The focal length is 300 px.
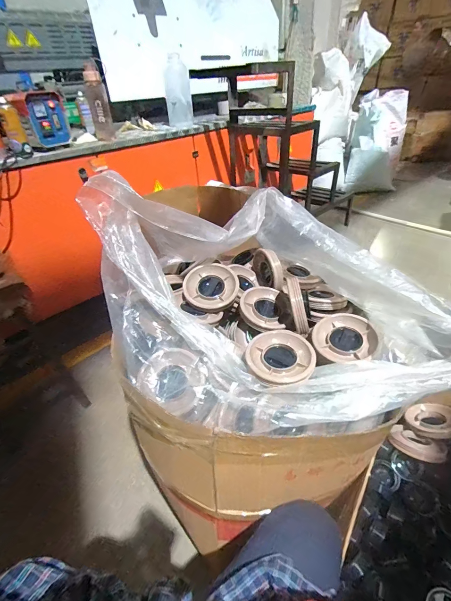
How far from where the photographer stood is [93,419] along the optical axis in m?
1.17

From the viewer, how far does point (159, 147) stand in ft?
4.91

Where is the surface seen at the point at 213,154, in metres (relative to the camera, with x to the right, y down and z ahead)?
(-0.068, -0.819, 1.714)

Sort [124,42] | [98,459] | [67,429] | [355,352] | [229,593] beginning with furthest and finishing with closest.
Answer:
[124,42] > [67,429] > [98,459] > [355,352] > [229,593]

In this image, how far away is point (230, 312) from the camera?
74.0cm

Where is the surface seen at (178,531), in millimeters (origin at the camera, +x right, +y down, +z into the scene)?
(-129, 634, 836)

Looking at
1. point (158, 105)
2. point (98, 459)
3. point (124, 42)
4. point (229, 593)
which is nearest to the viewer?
point (229, 593)

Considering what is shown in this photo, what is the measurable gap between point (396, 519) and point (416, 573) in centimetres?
8.8

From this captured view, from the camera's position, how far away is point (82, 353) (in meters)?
1.44

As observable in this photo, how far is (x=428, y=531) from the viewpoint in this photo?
642mm

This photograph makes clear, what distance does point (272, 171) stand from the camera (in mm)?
2042

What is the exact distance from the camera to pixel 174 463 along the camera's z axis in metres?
0.61

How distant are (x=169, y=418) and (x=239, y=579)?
0.24 metres

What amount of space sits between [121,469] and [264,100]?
2.30 metres

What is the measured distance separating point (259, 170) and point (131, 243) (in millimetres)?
1625

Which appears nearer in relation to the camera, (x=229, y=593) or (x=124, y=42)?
(x=229, y=593)

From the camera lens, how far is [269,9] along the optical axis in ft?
6.09

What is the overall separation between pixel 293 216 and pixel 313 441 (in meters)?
0.48

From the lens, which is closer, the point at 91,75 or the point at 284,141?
the point at 91,75

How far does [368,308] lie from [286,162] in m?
1.15

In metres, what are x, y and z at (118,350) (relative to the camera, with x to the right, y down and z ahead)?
(-0.207, 0.098, 0.591)

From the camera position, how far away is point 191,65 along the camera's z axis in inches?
66.81

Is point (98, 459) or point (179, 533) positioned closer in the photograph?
point (179, 533)
